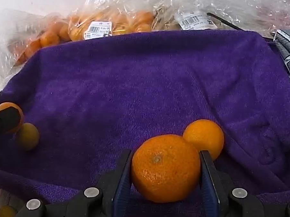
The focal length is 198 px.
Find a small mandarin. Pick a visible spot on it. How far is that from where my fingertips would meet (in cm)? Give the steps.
Where the fingertips would meet: at (167, 159), depth ≈ 12.9 cm
Small mandarin: at (203, 134), depth ≈ 13.6 cm
Forward = object depth - fingertip depth = 13.6 - 12.9 = 0.7 cm
Right of the fingertips ≈ 2.5 cm
Down from the fingertips ≈ -1.6 cm
Total distance = √(forward² + right² + down²) = √(0.7² + 2.5² + (-1.6)²) = 3.0 cm
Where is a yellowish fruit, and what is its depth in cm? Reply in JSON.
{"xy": [28, 135], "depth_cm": 15.8}
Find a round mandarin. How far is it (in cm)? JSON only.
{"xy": [166, 173], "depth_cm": 9.3}
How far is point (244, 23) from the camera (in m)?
0.25
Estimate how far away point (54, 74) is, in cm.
25.2
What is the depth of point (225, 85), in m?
0.20
